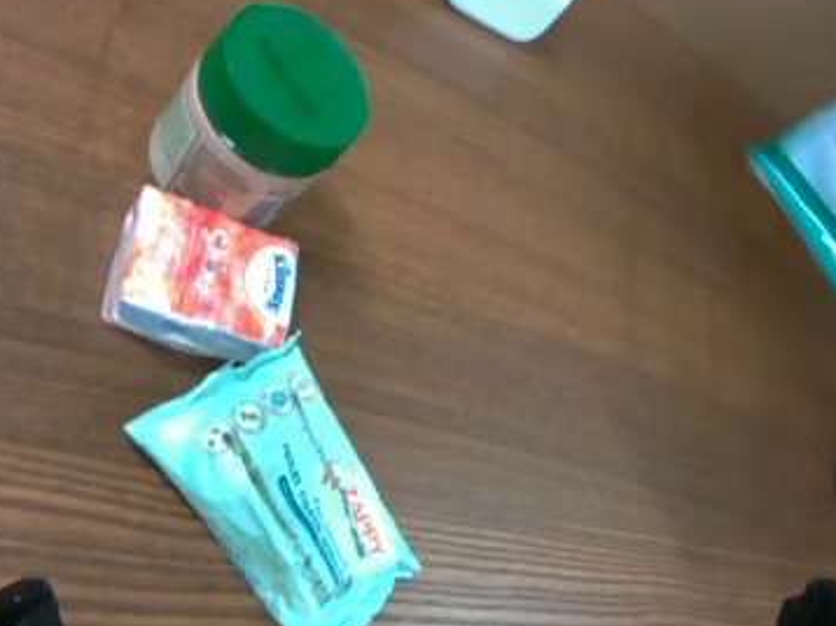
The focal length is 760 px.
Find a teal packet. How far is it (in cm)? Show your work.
Location: (248, 444)
Opposite edges: (208, 380), (372, 618)
Size in pixels = sqrt((372 - 208)^2 + (618 - 380)^2) = 289 px
Actual size ≈ 11.7 cm
Depth = focal length * actual size / size in pixels = 760 * 11.7 / 289 = 30.8 cm
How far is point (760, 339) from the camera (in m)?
0.655
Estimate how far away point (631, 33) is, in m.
0.691
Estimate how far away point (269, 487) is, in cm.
29.6
